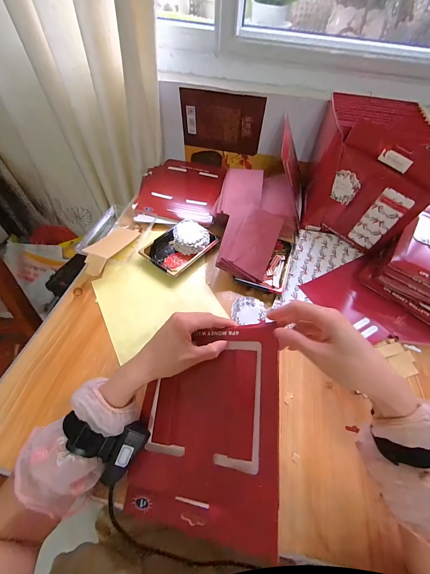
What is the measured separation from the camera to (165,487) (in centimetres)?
32.1

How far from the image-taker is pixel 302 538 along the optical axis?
316 millimetres

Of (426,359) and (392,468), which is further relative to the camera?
(426,359)

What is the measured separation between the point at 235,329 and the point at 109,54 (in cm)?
73.7

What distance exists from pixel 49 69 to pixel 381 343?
1013 mm

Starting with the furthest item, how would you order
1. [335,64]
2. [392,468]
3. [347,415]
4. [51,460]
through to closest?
1. [335,64]
2. [347,415]
3. [51,460]
4. [392,468]

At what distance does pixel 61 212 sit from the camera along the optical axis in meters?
1.117

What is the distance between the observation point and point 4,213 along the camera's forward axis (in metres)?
1.071

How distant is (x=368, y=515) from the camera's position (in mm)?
332

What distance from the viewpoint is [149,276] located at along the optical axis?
0.551 m

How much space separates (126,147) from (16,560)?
877 millimetres

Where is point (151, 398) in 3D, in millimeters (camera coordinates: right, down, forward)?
(-92, 161, 370)

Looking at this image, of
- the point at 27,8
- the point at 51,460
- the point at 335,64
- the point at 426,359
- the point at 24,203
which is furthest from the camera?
the point at 24,203

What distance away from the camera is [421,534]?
239 mm

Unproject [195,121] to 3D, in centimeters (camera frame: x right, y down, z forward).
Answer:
(-5.6, -48.6, 74.7)

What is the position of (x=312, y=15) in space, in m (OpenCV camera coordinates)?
(0.364, -1.012, 0.942)

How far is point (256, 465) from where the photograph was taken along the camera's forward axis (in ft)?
0.939

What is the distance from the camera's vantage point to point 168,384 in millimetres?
371

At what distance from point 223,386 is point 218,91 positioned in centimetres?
73.9

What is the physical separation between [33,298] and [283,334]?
1180mm

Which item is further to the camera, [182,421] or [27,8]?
[27,8]

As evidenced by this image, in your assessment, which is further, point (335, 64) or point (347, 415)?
point (335, 64)

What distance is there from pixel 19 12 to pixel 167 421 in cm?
92.7
